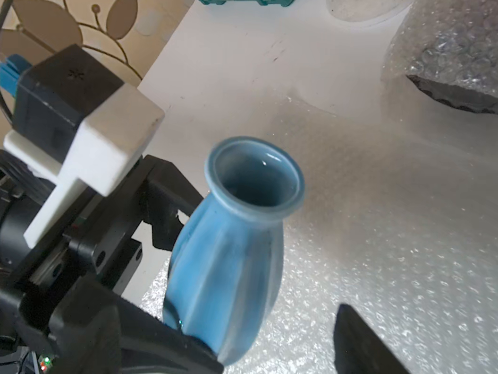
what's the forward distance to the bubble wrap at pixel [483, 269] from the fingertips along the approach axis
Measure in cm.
10.5 cm forward.

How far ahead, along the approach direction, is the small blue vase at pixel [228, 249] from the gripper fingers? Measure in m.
0.032 m in the pointing direction.

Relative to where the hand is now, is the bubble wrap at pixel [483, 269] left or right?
Right for the bubble wrap at pixel [483, 269].

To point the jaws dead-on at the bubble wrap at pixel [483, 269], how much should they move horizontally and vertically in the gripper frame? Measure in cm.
You'd move 18.8 cm right and 8.8 cm down.

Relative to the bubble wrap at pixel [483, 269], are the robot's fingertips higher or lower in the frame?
The robot's fingertips are lower in the frame.

